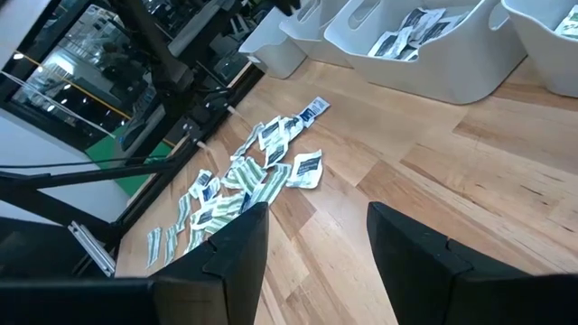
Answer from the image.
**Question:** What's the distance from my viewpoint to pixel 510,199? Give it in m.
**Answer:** 0.194 m

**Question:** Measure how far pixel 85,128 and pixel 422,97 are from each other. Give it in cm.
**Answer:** 401.1 cm

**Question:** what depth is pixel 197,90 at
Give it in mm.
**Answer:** 663 mm

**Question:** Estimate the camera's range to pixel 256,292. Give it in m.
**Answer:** 0.086 m

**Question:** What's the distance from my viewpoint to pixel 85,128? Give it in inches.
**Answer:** 132.7 in

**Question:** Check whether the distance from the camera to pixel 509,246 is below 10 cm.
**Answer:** Nope

